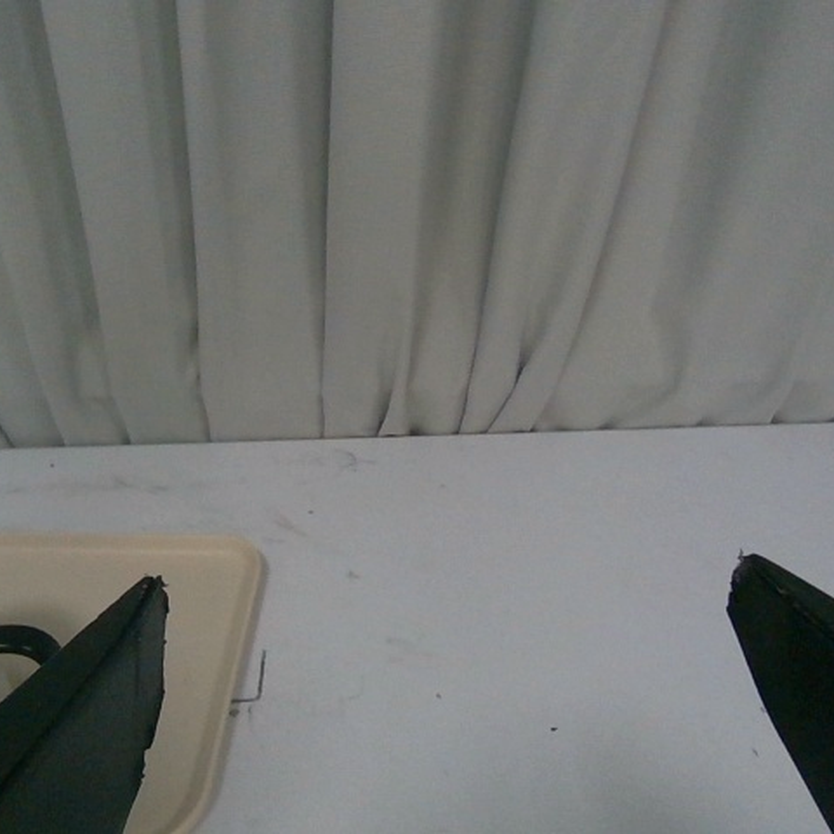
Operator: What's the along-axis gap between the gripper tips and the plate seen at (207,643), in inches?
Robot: The remaining forward travel before the fingers are even with the plate seen at (207,643) is 8.7 in.
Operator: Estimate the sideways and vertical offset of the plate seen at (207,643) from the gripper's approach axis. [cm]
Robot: The alignment correction needed for the plate seen at (207,643) in the end effector's frame is 10.4 cm left and 25.6 cm down.
